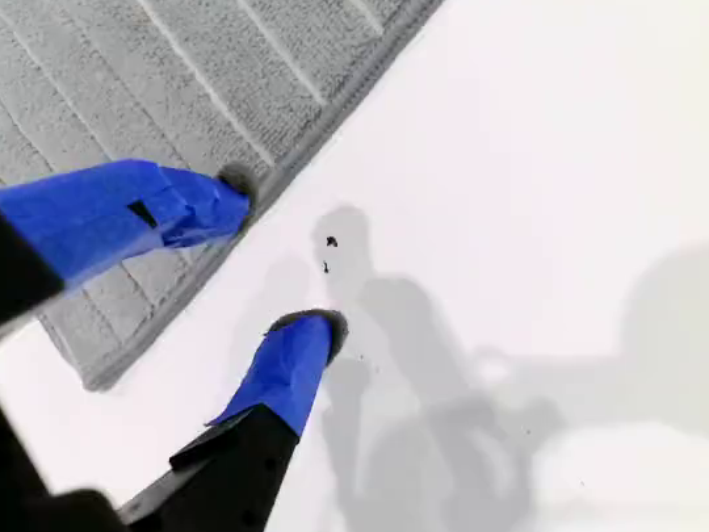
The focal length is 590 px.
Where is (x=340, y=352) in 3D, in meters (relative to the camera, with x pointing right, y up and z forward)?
(-0.004, -0.027, 0.185)

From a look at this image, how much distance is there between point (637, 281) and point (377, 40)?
0.299ft

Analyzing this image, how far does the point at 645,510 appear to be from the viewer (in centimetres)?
14.8

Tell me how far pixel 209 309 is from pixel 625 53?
0.147 m

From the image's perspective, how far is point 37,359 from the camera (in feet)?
0.832

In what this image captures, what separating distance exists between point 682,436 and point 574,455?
2.6cm

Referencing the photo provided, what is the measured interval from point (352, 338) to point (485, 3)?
0.328 feet

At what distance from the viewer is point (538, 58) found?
0.141 meters

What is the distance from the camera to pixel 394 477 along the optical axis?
0.182m

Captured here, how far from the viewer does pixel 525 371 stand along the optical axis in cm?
15.9

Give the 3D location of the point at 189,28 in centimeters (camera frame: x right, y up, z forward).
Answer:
(-5.1, 7.4, 18.6)

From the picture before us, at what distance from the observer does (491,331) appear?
0.162 metres

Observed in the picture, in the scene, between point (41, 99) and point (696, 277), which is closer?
point (696, 277)

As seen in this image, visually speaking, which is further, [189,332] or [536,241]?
[189,332]

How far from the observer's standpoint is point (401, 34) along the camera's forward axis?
155mm

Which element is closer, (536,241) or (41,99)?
(536,241)

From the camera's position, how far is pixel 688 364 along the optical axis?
0.457 feet

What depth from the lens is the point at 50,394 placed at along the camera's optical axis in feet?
0.835

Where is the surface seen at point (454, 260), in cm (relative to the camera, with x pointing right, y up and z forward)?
(2.8, 0.1, 16.2)

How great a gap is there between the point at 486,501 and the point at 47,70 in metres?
0.206

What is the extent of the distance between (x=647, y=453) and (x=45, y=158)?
8.61 inches
